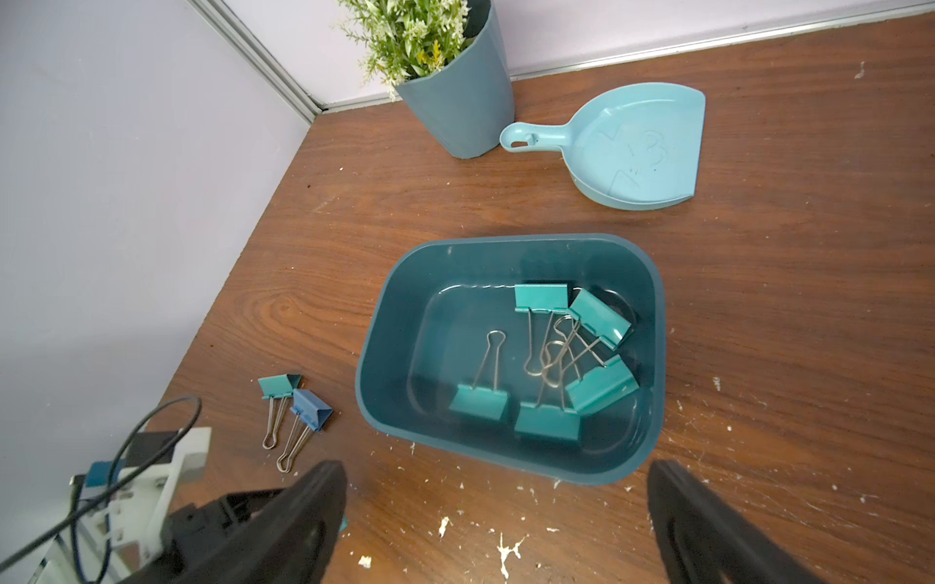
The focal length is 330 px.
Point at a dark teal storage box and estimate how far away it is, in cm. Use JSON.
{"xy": [446, 297], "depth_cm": 36.7}
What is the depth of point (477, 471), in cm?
28.8
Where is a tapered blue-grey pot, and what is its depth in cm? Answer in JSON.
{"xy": [459, 100], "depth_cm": 35.6}
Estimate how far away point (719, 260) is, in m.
0.278
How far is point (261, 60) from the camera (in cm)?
60.5
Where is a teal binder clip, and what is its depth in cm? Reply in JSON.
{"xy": [602, 321], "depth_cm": 27.6}
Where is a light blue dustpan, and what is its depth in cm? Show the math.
Location: (628, 144)
Edge pixels: (502, 146), (700, 146)
Size in pixels = 700 - 502 = 198 px
Physical size ≈ 20.1 cm
Distance = focal length · physical size / size in pixels = 330 · 20.1 / 198 = 33.5 cm
